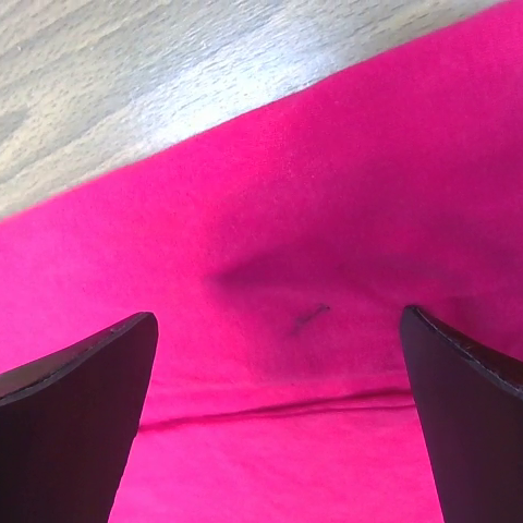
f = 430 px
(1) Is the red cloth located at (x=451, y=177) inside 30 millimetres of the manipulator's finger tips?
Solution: no
